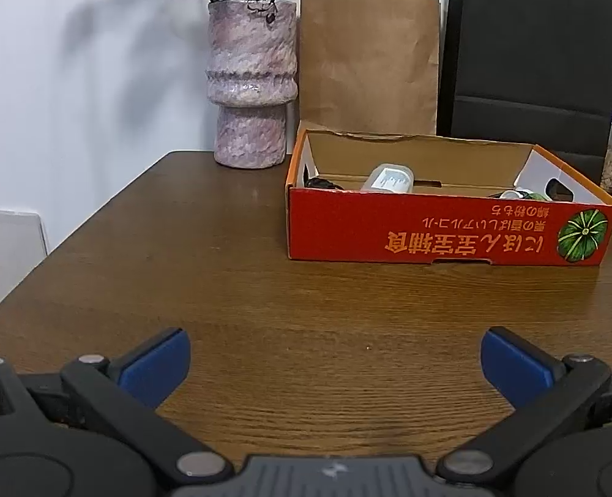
**Question:** Give me the range from the camera to the red cardboard box @ (450, 232).
[1] 186 millimetres
[2] 87 millimetres
[3] 396 millimetres
[4] 41 millimetres
**Answer:** 3

**Question:** The surface at (175, 237) vs the wooden table @ (229, 300): is the first one nearer the camera?
[1] No
[2] Yes
**Answer:** 1

**Question:** Give me the depth of the surface at (86, 474).
[1] 27 millimetres
[2] 55 millimetres
**Answer:** 2

**Question:** Okay, the surface at (123, 306) versus the surface at (181, 46): which one's closer to the camera?
[1] the surface at (123, 306)
[2] the surface at (181, 46)
**Answer:** 1

